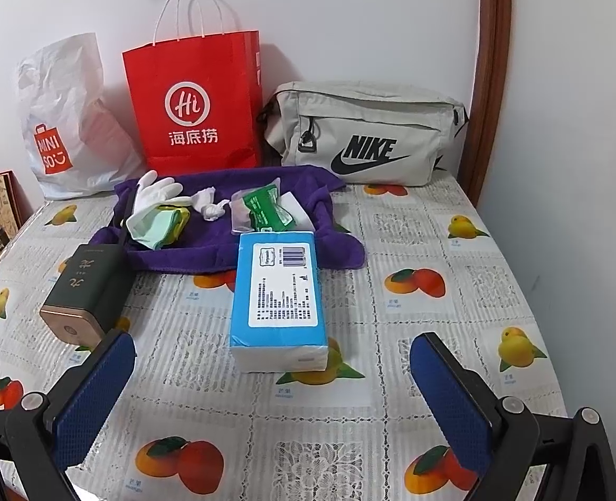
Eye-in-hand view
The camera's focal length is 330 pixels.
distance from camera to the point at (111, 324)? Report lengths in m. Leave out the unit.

0.323

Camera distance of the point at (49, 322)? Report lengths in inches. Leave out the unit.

11.1

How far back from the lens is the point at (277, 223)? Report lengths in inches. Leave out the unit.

16.7

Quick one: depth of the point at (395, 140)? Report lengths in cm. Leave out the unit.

53.8

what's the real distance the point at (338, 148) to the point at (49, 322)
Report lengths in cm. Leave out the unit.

51.1

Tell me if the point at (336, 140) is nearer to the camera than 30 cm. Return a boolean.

false

